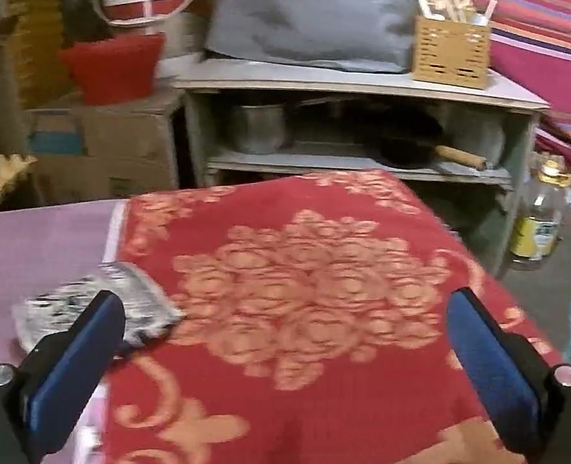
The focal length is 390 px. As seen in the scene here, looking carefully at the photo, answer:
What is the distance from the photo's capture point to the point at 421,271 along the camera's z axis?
33.8cm

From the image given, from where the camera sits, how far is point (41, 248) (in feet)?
1.18

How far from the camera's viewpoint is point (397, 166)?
2.687 ft

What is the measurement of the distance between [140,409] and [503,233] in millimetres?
870

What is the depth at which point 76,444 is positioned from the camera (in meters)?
0.20

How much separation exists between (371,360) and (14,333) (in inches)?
11.32

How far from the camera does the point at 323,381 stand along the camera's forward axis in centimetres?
25.4

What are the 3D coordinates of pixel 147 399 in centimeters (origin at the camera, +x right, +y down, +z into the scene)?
(-9.1, 11.5, 23.7)

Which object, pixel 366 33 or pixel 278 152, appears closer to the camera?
pixel 366 33

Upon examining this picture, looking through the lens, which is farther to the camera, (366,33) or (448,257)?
(366,33)

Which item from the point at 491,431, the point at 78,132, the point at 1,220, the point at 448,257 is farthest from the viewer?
the point at 78,132

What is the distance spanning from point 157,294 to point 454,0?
76.3cm

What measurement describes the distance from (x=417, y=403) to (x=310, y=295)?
0.417 ft

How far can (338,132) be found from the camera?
969mm

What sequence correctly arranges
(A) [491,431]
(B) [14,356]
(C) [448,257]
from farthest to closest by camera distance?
(C) [448,257] → (B) [14,356] → (A) [491,431]

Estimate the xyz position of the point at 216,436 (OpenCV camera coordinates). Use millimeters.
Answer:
(-41, 128, 218)

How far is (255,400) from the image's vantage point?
242 millimetres

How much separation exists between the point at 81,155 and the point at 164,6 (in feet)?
1.33

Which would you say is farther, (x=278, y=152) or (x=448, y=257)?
(x=278, y=152)

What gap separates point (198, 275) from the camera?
34.3 centimetres

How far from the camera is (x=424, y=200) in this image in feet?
3.41

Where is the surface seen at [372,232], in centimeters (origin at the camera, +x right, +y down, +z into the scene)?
(8.8, 0.2, 39.1)

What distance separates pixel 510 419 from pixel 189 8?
1.01 meters
